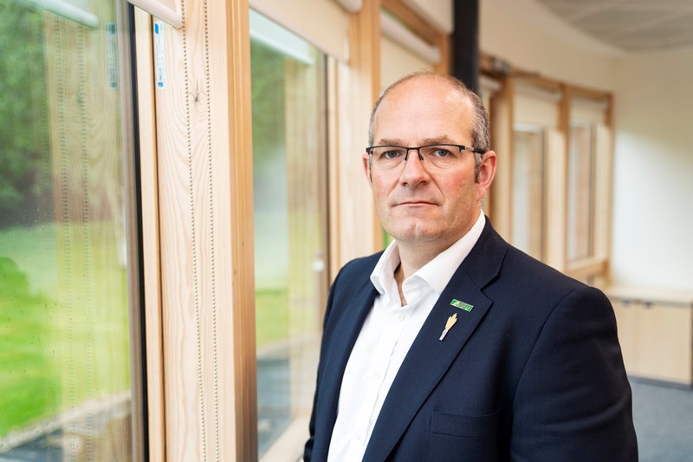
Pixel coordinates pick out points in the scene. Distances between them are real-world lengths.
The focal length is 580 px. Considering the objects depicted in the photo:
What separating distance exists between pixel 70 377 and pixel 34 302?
21cm

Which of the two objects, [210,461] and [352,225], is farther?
[352,225]

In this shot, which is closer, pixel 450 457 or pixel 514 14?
pixel 450 457

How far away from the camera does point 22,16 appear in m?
1.11

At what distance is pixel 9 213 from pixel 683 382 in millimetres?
6158

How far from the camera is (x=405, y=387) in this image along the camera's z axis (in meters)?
1.22

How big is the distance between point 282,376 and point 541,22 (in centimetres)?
420

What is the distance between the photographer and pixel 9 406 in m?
1.09

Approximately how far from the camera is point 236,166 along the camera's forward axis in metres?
1.44

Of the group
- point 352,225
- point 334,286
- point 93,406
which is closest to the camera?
point 93,406

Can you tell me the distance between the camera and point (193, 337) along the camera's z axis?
1.47 m

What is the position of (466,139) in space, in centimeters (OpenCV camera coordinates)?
(27, -21, 133)

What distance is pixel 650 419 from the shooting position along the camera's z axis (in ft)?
15.8

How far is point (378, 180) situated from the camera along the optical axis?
1388 millimetres

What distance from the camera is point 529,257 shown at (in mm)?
1305

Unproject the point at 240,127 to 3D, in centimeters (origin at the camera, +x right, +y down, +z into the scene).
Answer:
(-26, -26, 146)

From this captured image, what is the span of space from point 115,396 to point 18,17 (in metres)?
0.87

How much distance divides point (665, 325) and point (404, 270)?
527 centimetres

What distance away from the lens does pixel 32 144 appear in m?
1.15

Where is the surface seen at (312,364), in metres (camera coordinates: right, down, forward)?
(-0.17, 0.65, 2.85)

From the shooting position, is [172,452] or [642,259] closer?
[172,452]

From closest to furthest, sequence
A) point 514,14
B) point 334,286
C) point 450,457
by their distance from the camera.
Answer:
point 450,457, point 334,286, point 514,14

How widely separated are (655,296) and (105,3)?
19.6ft
